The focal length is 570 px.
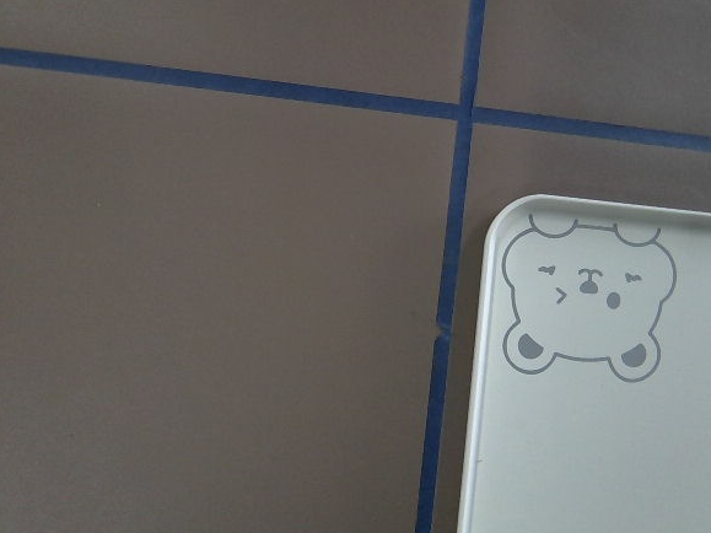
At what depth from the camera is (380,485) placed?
13.90 inches

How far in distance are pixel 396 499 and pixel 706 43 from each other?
35.1 cm

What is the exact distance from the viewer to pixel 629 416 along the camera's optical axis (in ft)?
1.176

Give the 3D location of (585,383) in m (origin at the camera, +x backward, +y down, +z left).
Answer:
(-0.357, 0.074, -0.144)

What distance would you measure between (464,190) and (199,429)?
21.7 cm

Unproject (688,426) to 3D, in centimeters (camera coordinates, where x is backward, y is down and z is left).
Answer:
(-36.0, 10.3, -21.3)

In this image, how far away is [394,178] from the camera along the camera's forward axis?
0.351 meters

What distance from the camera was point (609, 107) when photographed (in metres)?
0.357

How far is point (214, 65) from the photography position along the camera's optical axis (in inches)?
13.55

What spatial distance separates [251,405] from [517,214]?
0.658 ft

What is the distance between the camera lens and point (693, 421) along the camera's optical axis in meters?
0.361

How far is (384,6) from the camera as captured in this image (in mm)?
349

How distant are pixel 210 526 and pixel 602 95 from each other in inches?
14.18

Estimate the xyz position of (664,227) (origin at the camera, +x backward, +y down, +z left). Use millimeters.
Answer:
(-358, -25, -197)

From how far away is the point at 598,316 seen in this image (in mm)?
357

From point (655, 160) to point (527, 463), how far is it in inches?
8.21

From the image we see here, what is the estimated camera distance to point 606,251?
0.356 meters

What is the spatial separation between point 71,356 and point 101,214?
0.283 feet
